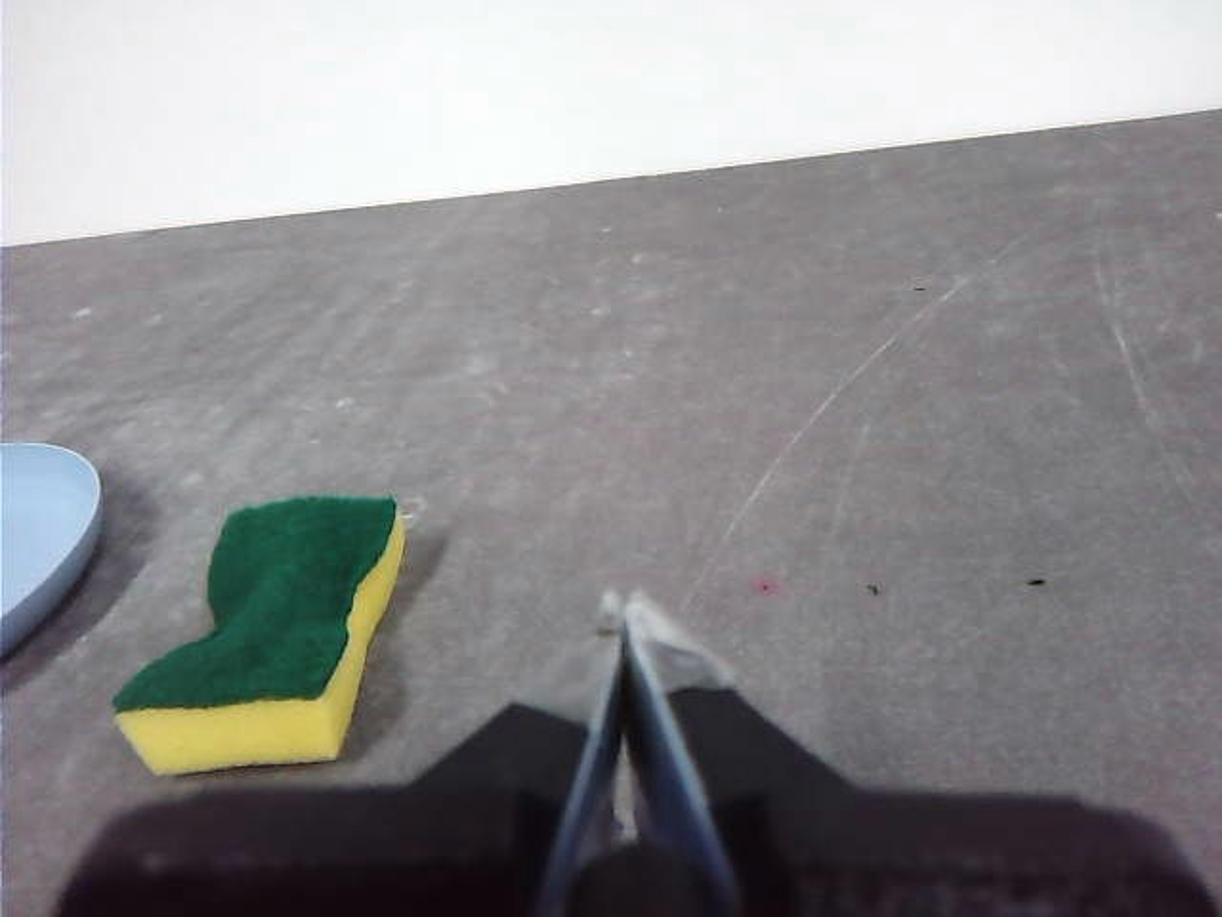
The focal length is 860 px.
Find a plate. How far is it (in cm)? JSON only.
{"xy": [48, 482], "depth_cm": 40.6}
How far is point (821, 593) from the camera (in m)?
0.30
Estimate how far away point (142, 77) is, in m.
0.75
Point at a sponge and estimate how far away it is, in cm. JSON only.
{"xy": [260, 692], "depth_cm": 24.6}
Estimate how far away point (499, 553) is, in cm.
34.3
